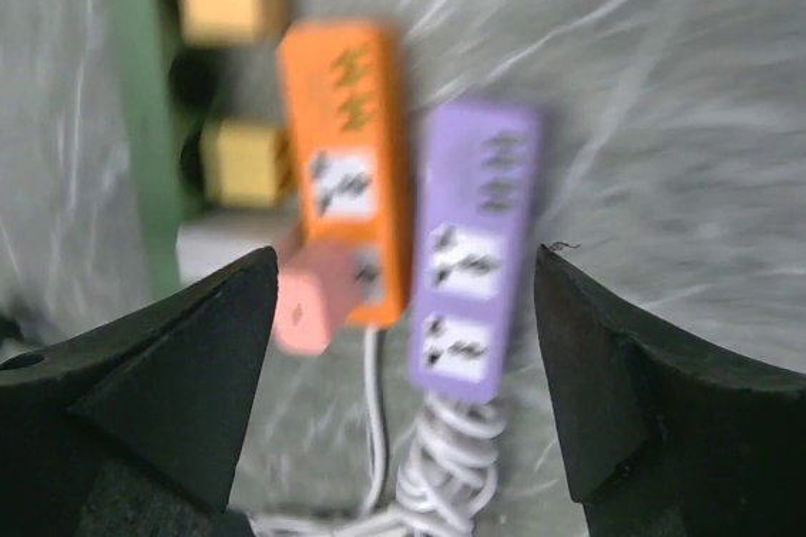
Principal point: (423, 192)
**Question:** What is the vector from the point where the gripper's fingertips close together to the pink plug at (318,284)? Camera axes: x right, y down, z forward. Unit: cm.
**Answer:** (-4.2, 2.3, 10.7)

